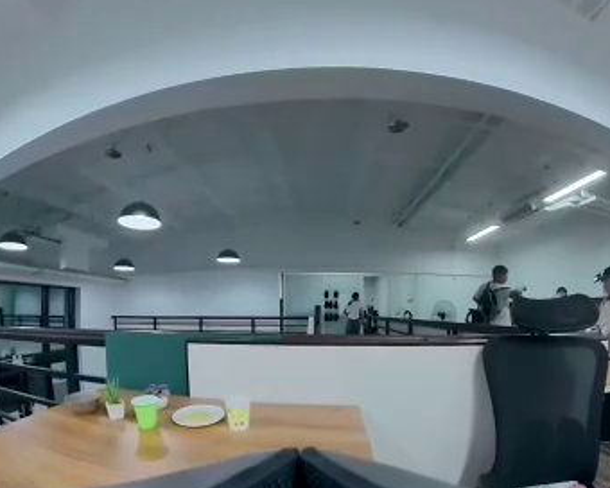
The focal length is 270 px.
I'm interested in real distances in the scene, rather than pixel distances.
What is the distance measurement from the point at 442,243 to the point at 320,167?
3019 millimetres

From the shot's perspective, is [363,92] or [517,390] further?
[363,92]

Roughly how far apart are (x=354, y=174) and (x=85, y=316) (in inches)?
252.69

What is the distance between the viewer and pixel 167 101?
4.359 ft

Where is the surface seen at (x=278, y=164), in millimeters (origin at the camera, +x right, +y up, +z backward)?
(-363, 1140, -3916)

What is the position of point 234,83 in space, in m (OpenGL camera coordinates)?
(-0.333, 0.794, -1.273)

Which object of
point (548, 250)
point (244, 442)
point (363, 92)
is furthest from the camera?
point (548, 250)

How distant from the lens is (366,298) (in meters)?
5.047

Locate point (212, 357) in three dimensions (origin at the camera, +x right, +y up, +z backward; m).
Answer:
(-0.325, -0.382, -0.844)

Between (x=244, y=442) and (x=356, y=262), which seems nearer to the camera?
(x=244, y=442)

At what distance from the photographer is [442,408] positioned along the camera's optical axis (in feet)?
2.488

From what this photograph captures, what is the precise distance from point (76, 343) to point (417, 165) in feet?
14.018

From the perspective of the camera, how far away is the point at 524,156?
3.225m

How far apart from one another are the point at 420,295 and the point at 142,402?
17.261 feet

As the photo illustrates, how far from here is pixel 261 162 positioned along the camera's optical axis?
3868 millimetres

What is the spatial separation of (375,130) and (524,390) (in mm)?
3210

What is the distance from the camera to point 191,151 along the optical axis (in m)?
3.500

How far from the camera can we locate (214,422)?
60.9 cm

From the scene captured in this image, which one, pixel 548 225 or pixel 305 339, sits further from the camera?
pixel 548 225

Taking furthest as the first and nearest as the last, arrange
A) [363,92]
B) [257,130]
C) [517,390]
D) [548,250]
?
[548,250]
[257,130]
[363,92]
[517,390]

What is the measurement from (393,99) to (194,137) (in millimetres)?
2671

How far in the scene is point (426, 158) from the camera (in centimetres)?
372.3

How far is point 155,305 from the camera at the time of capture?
16.820 ft
